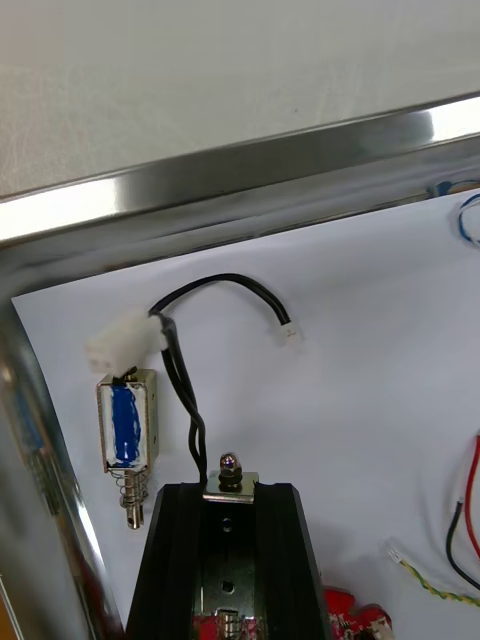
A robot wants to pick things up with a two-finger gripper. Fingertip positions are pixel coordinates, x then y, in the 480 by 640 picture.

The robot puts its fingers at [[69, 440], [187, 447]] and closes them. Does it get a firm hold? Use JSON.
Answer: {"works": true}

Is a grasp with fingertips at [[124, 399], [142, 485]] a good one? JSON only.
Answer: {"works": false, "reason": "too_narrow"}

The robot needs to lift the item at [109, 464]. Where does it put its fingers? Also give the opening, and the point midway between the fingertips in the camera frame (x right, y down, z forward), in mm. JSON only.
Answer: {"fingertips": [[69, 437], [191, 437]], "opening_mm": 40, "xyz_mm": [-33, 42, 130]}

